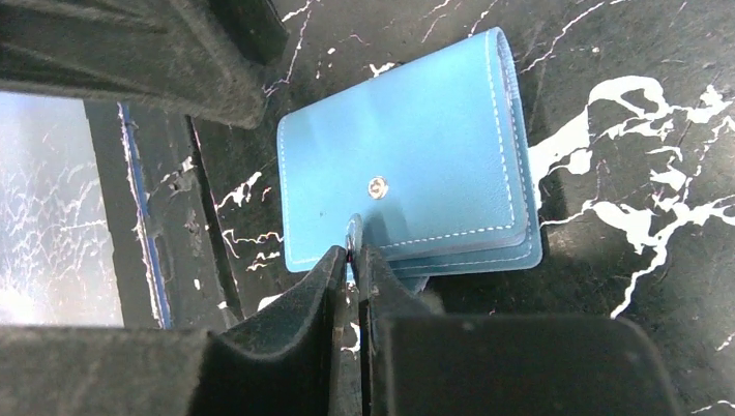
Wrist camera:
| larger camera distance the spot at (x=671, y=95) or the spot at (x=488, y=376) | The spot at (x=671, y=95). |
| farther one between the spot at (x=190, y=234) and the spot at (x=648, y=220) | The spot at (x=190, y=234). |
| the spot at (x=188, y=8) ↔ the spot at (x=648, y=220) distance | 13.9 cm. |
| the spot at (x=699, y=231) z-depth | 12.4 cm. |
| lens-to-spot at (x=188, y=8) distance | 10.6 cm. |
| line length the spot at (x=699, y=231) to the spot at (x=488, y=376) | 12.6 cm. |
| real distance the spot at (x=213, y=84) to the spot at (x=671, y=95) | 13.1 cm. |
